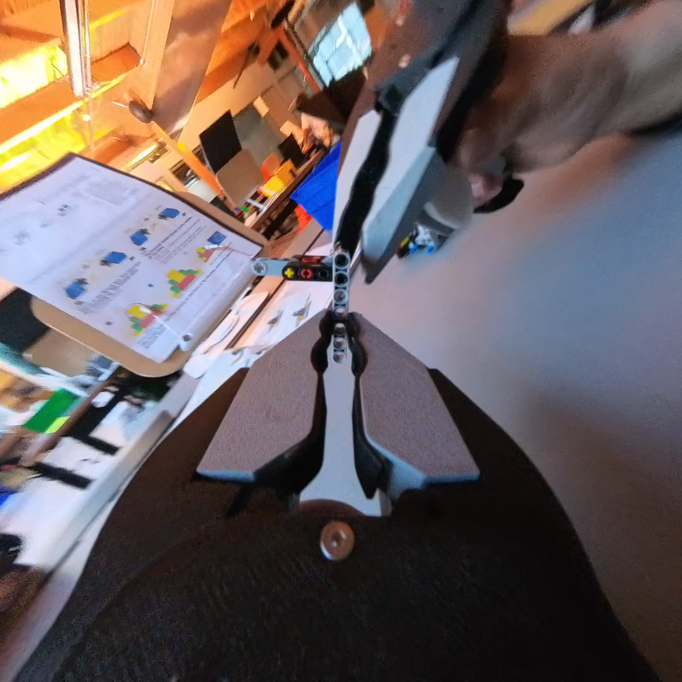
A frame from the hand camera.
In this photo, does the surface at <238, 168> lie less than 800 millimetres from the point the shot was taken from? no
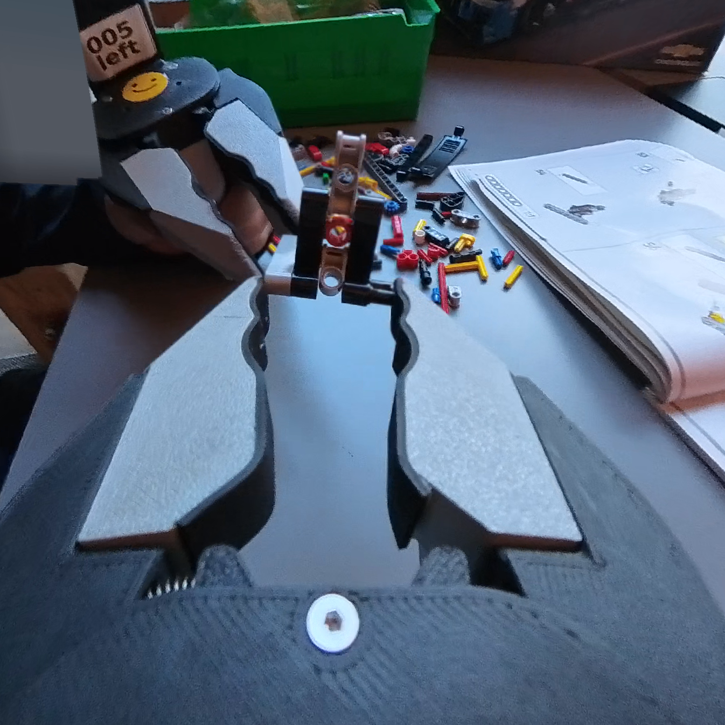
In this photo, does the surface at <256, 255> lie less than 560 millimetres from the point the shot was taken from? yes
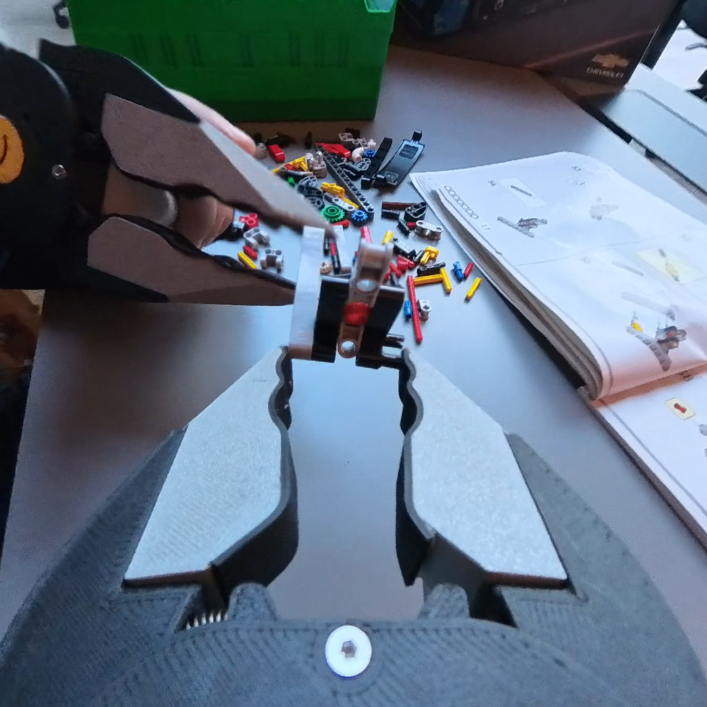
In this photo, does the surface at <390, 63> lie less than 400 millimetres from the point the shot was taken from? no
